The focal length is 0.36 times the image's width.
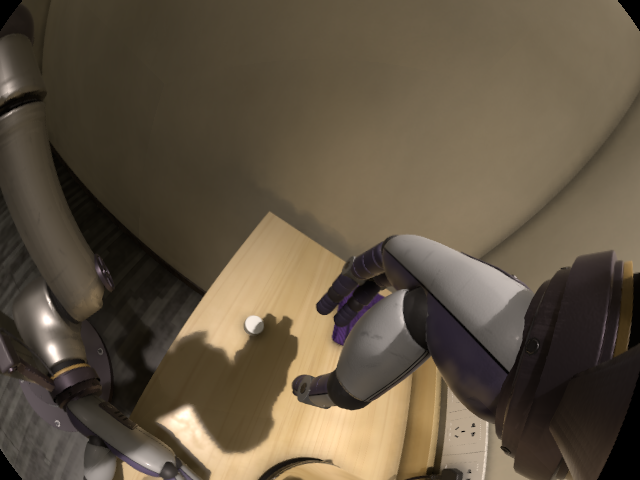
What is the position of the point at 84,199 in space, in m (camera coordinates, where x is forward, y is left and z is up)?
(0.829, 1.383, 0.238)

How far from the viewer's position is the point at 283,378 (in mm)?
307

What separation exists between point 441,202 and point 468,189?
66mm

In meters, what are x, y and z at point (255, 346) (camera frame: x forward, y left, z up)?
(0.318, 0.099, -0.163)

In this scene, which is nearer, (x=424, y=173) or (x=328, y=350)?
(x=328, y=350)

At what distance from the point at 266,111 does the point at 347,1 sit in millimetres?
274

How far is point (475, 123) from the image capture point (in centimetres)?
31.4

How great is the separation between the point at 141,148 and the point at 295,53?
58.5 centimetres

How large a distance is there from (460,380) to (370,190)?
1.469 ft

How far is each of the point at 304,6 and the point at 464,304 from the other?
484 mm

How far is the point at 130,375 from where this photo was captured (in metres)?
0.60

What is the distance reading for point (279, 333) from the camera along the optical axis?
1.156ft

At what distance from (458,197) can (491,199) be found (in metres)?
0.08

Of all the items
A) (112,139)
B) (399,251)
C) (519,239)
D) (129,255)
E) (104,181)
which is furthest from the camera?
(129,255)

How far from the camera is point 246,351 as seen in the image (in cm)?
30.6

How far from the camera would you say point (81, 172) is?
2.485 ft

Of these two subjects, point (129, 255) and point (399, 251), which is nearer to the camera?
point (399, 251)

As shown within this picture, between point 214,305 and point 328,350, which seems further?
point 328,350

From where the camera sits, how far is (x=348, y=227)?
0.54 metres

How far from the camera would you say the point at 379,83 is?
1.077 ft

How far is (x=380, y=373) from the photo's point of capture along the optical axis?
0.07 m

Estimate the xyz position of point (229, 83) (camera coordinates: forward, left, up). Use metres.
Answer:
(0.385, 0.192, 0.333)

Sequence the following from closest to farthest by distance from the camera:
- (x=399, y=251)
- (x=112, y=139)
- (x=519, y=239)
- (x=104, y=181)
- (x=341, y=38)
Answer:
(x=399, y=251), (x=341, y=38), (x=519, y=239), (x=112, y=139), (x=104, y=181)
